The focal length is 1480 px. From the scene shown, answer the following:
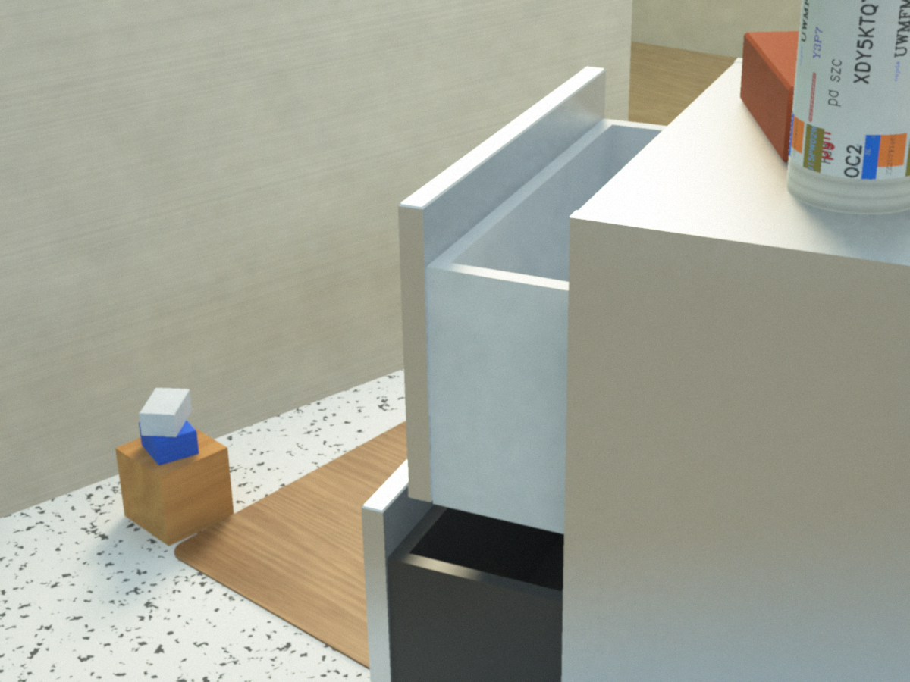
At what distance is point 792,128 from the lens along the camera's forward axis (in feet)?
2.005

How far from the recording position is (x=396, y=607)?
74.6 cm

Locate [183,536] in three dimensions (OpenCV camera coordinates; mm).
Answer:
(-182, 130, 991)

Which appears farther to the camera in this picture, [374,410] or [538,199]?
[374,410]

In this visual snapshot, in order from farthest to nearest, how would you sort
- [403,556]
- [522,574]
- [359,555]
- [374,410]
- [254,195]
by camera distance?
[254,195], [374,410], [359,555], [522,574], [403,556]

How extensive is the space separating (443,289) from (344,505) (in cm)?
39.9

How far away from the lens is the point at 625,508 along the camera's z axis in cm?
64.6

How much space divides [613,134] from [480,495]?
0.249 metres

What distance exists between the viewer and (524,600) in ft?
2.326

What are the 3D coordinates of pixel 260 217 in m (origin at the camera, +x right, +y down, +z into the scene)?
(-0.169, -0.108, 1.293)

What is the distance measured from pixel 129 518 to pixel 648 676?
0.460m

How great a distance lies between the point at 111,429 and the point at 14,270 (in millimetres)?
177

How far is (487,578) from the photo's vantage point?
0.718 metres

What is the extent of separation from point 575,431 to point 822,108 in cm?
16.9

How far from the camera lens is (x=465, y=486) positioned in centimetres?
69.6

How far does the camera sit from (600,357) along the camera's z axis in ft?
2.035

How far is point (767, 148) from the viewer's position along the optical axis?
674 millimetres

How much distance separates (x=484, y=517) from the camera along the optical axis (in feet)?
2.719

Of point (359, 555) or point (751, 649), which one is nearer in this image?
point (751, 649)

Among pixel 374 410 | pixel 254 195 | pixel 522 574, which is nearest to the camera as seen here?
pixel 522 574

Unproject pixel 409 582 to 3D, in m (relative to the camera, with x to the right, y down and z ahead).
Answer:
(-0.023, 0.120, 0.735)

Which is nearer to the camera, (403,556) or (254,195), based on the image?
(403,556)

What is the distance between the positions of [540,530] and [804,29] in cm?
42.2
